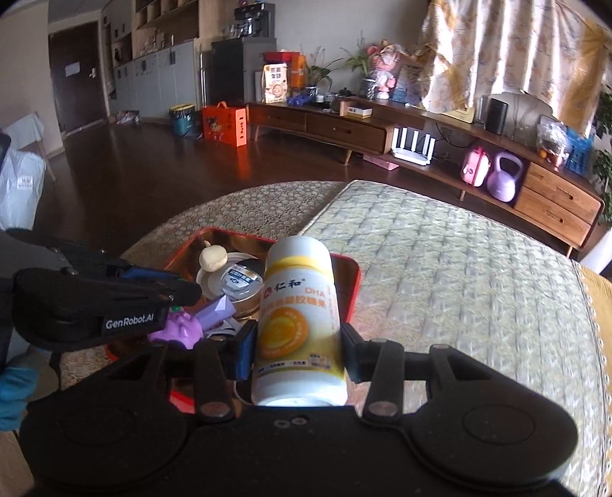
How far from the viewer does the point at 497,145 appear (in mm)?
1170

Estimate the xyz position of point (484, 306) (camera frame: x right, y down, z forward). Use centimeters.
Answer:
(23.5, 5.7, 30.8)

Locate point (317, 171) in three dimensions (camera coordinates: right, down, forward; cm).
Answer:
(11.1, -56.6, 174.5)

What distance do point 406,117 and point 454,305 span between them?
156.0cm

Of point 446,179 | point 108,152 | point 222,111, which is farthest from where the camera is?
point 108,152

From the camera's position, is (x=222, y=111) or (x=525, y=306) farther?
(x=222, y=111)

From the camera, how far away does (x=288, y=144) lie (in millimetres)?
2106

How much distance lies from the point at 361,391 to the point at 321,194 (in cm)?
36.6

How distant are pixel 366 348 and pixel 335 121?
1799 millimetres

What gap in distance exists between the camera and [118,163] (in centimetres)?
203.1

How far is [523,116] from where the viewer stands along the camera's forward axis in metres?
1.143

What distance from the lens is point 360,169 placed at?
1.782 meters

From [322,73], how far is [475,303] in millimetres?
2082

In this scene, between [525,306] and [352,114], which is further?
[352,114]

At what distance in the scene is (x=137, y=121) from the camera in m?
3.200

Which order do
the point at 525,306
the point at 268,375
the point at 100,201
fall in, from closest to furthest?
1. the point at 268,375
2. the point at 525,306
3. the point at 100,201

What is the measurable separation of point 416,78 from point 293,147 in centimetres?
105.0

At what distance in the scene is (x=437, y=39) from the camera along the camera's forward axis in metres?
1.077

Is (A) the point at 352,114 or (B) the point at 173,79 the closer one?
(A) the point at 352,114

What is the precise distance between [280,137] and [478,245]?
2131 mm

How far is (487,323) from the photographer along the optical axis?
28.7 cm

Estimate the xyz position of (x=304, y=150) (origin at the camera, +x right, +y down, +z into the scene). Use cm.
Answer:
(3.4, -83.7, 203.9)

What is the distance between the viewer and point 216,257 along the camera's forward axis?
11.42 inches
